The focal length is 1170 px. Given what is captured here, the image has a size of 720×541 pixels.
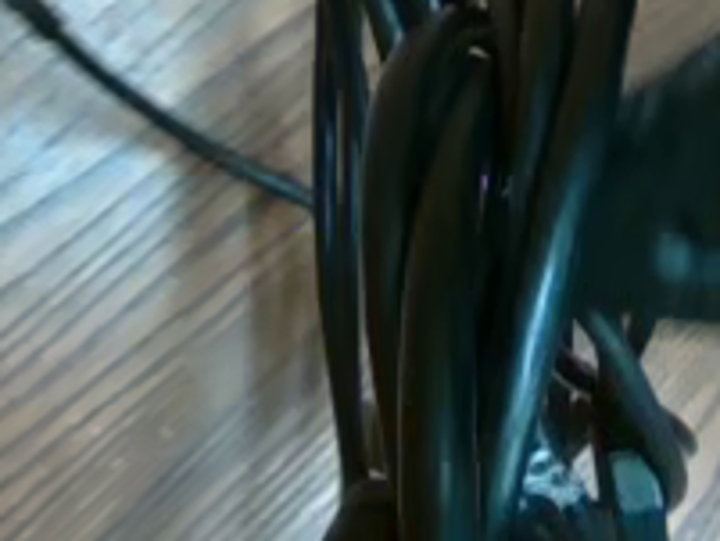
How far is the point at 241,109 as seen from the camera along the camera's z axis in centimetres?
29.7

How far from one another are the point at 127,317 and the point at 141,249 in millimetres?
17

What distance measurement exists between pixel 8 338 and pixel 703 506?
0.189 m

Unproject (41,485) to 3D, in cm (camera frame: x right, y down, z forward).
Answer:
(-7.2, 4.8, 28.4)

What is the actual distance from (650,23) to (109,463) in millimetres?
187

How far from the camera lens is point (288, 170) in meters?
0.300

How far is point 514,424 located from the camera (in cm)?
8.5

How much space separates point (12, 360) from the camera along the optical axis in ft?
0.928

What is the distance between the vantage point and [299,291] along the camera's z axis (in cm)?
30.0

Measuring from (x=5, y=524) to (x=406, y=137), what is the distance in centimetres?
21.6

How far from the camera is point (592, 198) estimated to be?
9.0 cm

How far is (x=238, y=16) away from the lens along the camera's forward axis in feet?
0.975

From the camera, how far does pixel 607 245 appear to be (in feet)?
0.323

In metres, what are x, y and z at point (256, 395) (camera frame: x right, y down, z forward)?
(-0.025, 0.030, 0.297)

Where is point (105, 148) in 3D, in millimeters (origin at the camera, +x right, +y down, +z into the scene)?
(-61, -30, 289)

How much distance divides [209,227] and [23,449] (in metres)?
0.066

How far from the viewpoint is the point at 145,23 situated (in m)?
0.292

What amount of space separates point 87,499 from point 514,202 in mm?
218
